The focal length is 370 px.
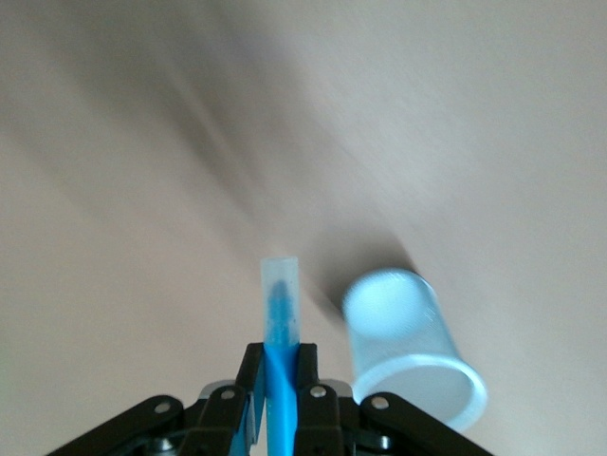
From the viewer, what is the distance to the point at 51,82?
230mm

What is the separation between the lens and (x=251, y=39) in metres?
0.22

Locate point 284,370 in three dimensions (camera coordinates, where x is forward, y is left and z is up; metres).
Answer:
(0.143, 0.009, -0.055)

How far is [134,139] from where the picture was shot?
24.9cm

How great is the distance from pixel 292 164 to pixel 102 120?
130 mm

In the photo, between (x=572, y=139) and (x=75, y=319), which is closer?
(x=572, y=139)

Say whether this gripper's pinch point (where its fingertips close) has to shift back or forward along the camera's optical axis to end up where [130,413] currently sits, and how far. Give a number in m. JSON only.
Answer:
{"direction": "back", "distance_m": 0.057}

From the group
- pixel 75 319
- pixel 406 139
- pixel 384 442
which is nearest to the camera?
pixel 384 442

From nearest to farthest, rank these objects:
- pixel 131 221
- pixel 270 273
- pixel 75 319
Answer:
pixel 270 273
pixel 131 221
pixel 75 319

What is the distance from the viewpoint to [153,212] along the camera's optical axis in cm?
27.8

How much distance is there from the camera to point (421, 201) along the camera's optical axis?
276 millimetres

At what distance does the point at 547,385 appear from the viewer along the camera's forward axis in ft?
1.27

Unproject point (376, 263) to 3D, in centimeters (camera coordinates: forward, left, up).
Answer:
(30.3, -5.8, -2.8)

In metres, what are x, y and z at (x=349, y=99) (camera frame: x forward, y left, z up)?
(0.238, -0.028, 0.084)

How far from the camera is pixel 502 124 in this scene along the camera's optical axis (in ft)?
0.81

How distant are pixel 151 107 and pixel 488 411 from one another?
1.491 feet

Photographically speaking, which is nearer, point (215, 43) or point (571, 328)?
point (215, 43)

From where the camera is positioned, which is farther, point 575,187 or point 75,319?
point 75,319

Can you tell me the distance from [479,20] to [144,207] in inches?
10.08

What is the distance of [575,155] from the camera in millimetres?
258

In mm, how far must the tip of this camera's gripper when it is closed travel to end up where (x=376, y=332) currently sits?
115

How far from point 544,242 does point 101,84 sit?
1.137 ft

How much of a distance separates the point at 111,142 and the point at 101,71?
0.04 m

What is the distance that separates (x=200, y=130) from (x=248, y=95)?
0.04m

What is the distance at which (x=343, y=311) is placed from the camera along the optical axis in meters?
0.33

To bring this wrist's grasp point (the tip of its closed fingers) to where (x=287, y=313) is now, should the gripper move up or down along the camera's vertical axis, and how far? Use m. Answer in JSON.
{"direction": "up", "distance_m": 0.026}

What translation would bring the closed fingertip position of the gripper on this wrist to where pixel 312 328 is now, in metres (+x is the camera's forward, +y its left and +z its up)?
(0.177, -0.017, -0.032)
